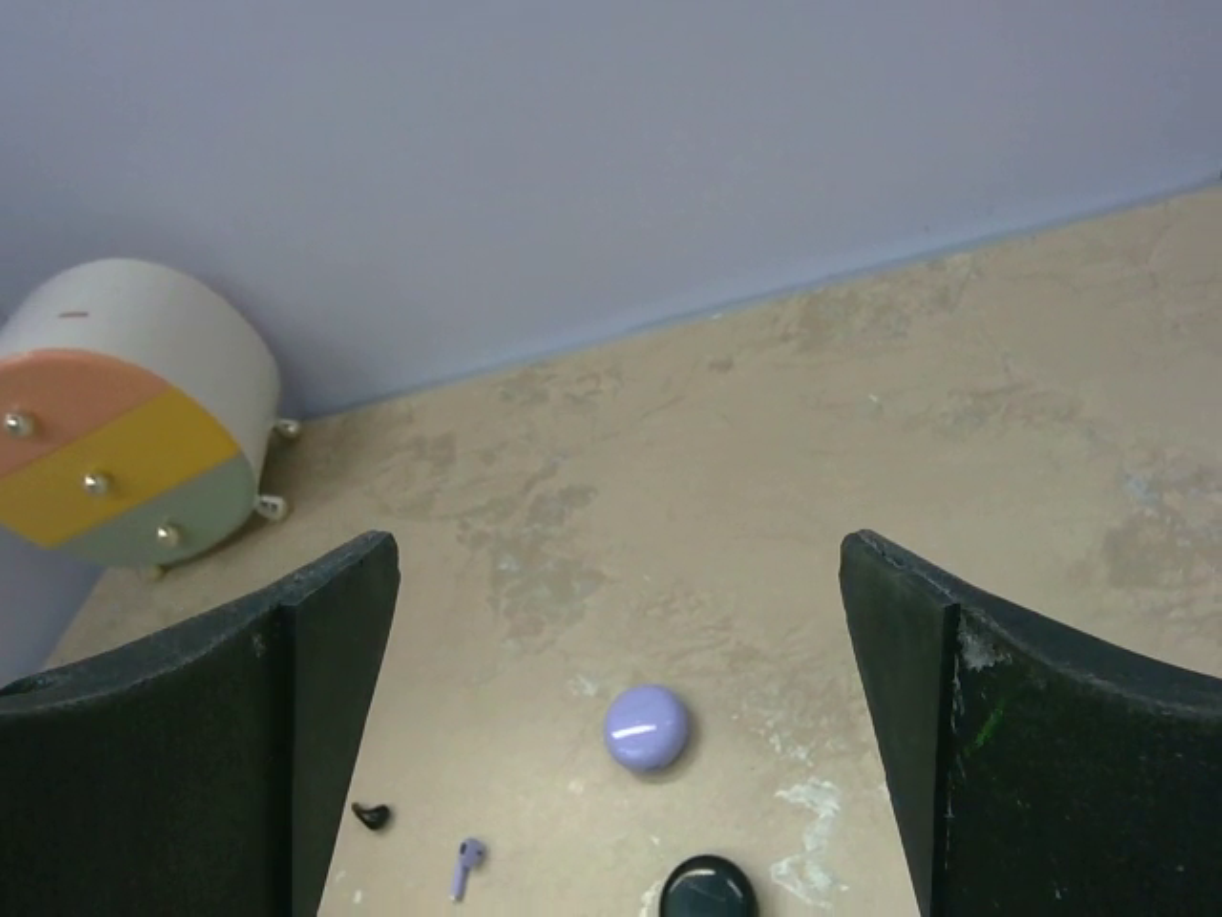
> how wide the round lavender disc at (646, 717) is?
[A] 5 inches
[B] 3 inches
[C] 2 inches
[C]
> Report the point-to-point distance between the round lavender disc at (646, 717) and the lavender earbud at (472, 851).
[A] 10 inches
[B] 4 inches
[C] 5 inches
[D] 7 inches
[C]
